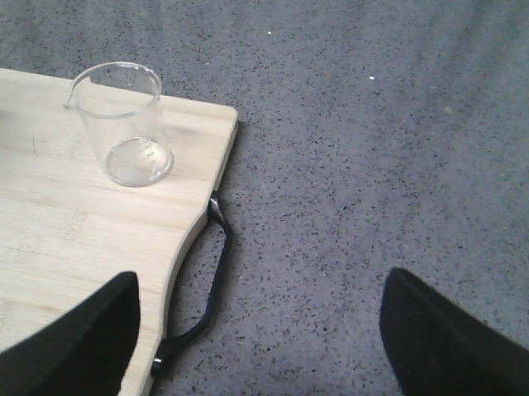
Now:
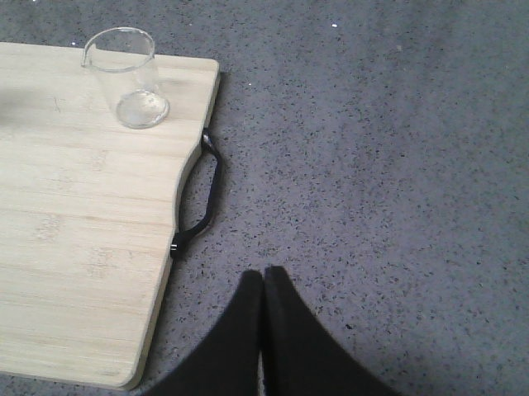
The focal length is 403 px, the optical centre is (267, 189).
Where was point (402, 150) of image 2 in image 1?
[459, 240]
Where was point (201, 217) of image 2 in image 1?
[198, 314]
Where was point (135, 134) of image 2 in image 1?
[126, 193]
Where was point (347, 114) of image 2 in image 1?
[389, 185]
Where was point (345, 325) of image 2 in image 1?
out of view
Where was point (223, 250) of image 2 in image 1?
[224, 367]
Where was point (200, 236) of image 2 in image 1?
[194, 343]
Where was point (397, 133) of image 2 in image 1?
[452, 216]
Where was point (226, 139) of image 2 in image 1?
[238, 205]
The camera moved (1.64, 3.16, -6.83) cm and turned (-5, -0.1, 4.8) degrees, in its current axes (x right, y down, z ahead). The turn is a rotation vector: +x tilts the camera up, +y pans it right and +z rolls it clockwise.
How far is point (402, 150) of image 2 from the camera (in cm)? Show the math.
In image 1: (459, 240)
Lens distortion: small
Corrected for the turn = (459, 240) rotated by (5, 0.1, -4.8) degrees = (461, 188)
Shift in x = 461 - 402 = 59 px
Pixels from centre = 461 - 267 = 194 px
Depth = (focal length * move right - pixels from centre * move ahead) / shift = (403 * 1.64 - 194 * (-6.83)) / 59 = (660.92 - (-1325.02)) / 59 = 1985.94 / 59 = 33.7 cm
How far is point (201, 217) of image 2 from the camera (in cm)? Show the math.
In image 1: (198, 314)
Lens distortion: small
Corrected for the turn = (198, 314) rotated by (5, 0.1, -4.8) degrees = (209, 282)
Shift in y = 282 - 217 = 65 px
Pixels from centre = 282 - 189 = 93 px
Depth = (focal length * move down - pixels from centre * move ahead) / shift = (403 * 3.16 - 93 * (-6.83)) / 65 = (1273.48 - (-635.19)) / 65 = 1908.67 / 65 = 29.4 cm
